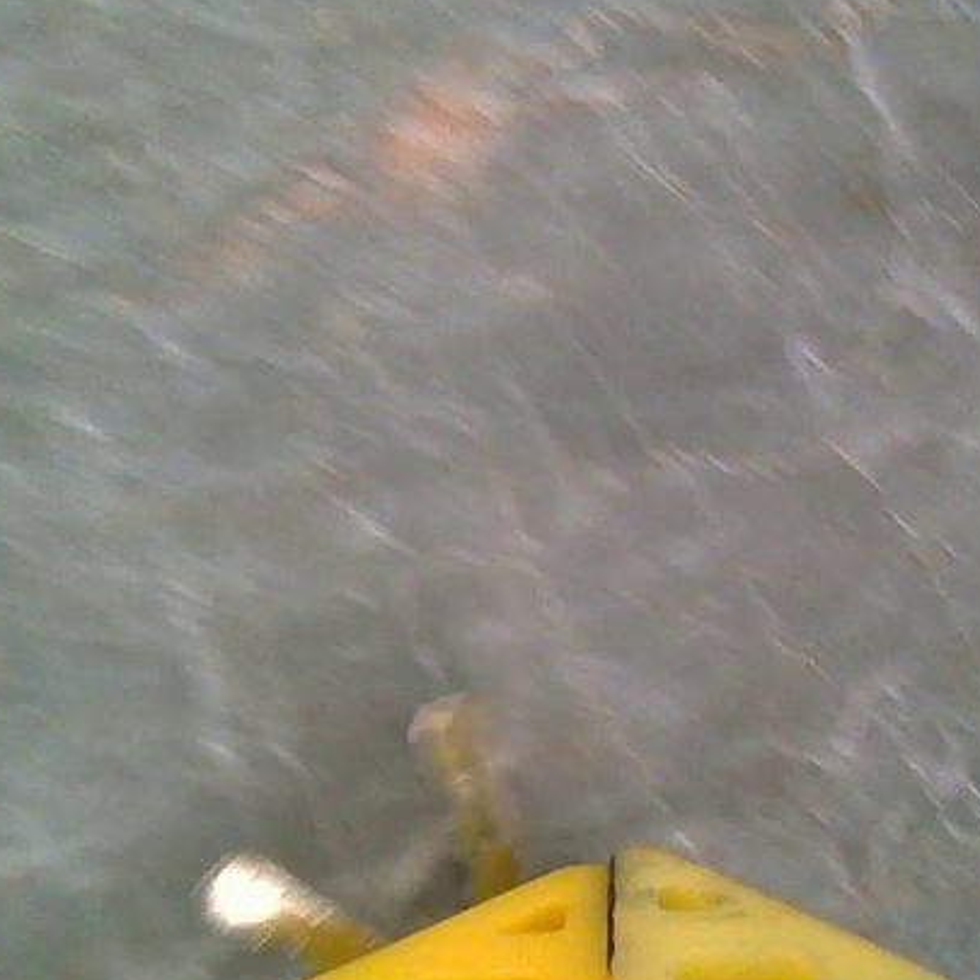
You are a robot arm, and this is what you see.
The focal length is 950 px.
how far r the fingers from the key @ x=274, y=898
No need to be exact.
Close to 3 cm.

